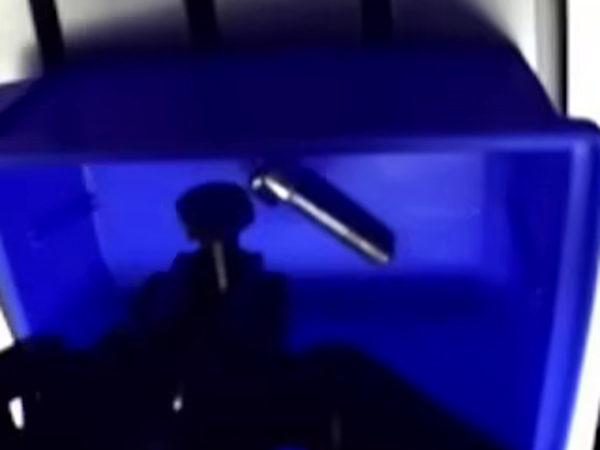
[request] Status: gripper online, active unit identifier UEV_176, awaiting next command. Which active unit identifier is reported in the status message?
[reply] The active unit identifier is UEV_176.
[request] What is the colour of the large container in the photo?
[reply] The large container is blue.
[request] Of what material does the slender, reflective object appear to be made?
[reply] It appears to be made of metal.
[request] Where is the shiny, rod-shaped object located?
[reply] The shiny, rod-shaped object is inside the bin.
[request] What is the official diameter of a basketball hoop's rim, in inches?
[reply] 18 inches
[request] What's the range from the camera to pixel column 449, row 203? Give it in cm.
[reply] Approx. 21.9 cm.
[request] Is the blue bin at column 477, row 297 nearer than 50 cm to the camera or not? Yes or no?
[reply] Yes.
